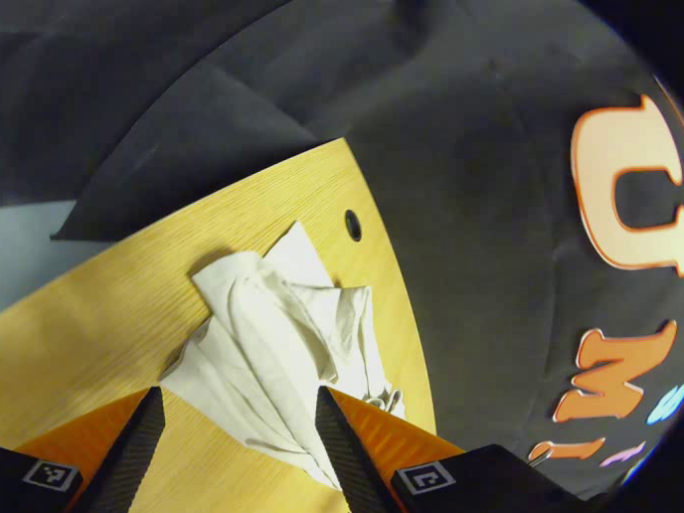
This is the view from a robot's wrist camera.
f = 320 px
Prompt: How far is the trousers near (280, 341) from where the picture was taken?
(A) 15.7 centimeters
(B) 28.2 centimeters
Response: B

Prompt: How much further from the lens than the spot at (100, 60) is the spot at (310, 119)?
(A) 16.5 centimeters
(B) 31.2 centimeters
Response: B

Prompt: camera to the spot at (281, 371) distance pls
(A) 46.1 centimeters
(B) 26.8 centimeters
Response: B

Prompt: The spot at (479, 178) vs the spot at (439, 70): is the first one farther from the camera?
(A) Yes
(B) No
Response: A

